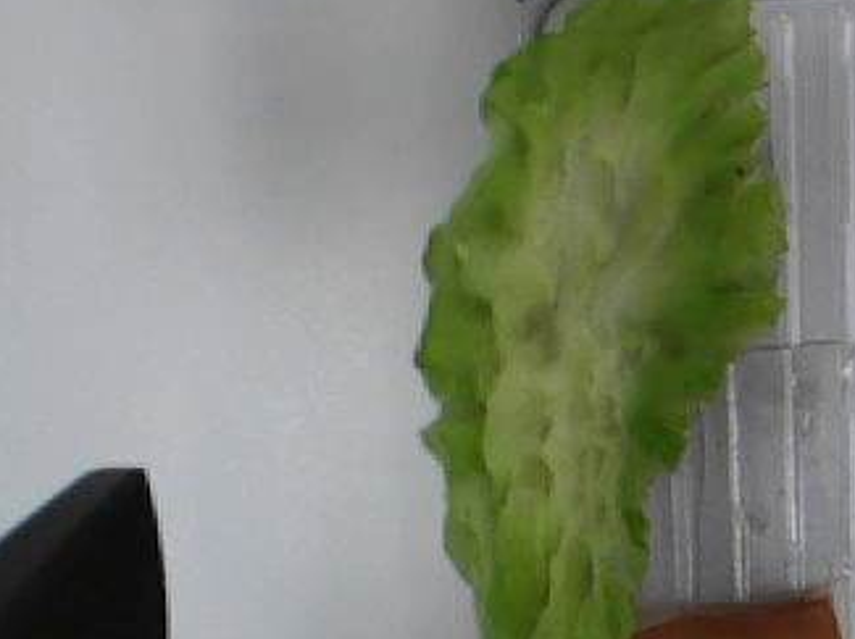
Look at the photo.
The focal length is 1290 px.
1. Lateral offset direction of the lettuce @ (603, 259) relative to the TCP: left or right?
The lettuce @ (603, 259)? right.
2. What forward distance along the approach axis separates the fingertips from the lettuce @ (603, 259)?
Around 8.5 centimeters forward.
